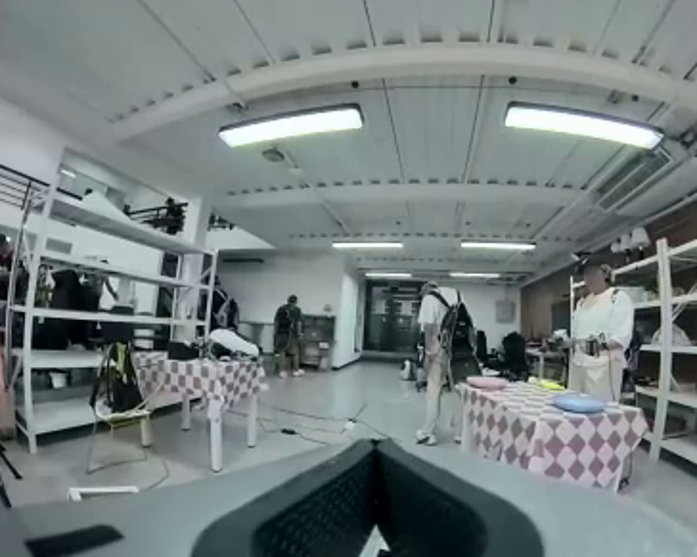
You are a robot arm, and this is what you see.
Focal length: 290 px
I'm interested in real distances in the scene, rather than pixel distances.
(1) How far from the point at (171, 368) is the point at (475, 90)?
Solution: 3.03 m.
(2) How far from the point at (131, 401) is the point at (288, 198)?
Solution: 3.10 m.
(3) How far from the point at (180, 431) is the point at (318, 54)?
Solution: 3.20 m.
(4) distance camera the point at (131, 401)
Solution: 1.41 m.
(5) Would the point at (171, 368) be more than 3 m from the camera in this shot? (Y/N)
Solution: N.
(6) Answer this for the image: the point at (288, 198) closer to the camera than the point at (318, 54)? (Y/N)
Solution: N.
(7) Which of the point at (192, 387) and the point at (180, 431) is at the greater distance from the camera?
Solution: The point at (180, 431).
